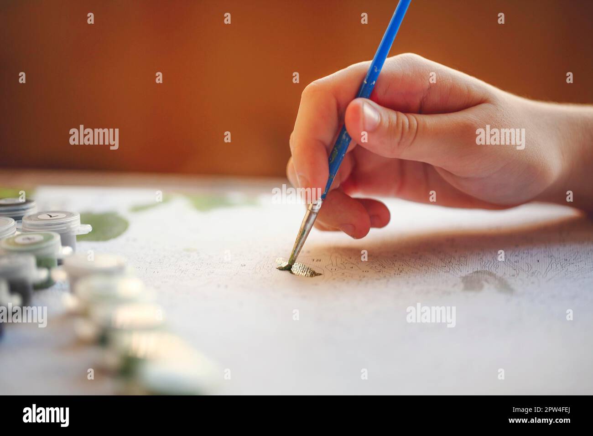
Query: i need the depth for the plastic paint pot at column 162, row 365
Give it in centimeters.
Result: approximately 15.6 centimeters
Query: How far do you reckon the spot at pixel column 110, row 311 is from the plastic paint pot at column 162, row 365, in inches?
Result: approximately 0.8 inches
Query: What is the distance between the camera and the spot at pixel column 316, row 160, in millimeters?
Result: approximately 219 millimeters
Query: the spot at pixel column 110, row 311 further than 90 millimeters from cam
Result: yep
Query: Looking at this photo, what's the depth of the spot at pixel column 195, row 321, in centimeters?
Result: approximately 17.6 centimeters
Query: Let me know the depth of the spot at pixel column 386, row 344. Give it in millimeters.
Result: approximately 168 millimeters
